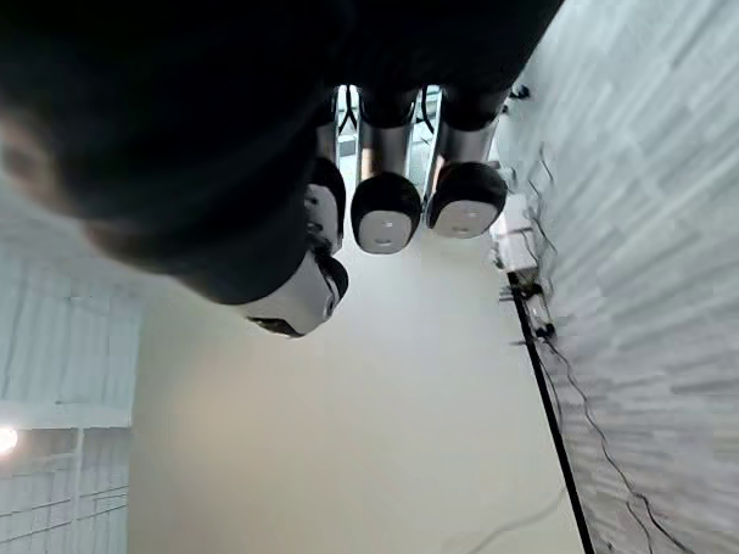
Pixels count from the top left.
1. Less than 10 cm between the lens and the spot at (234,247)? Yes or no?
yes
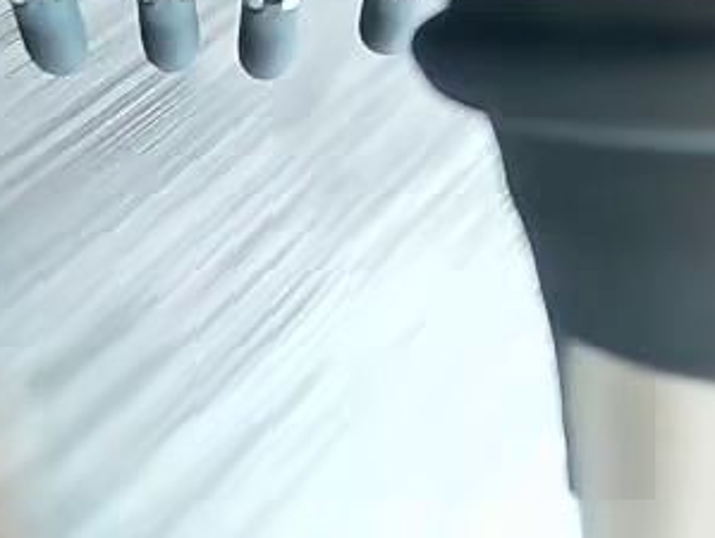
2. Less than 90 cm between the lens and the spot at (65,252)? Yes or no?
yes
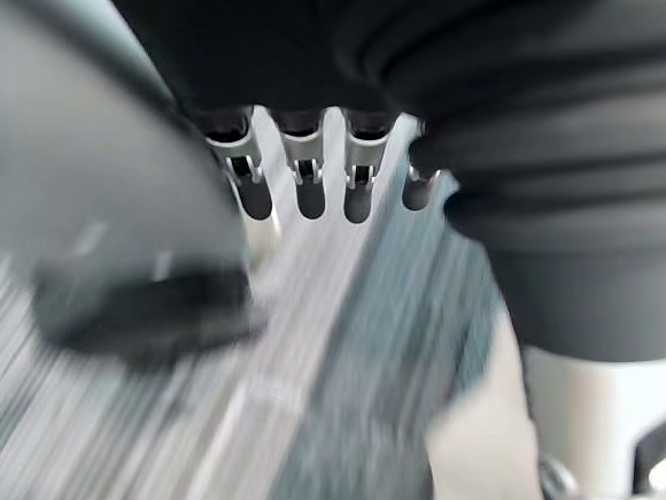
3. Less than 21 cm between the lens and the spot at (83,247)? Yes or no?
yes
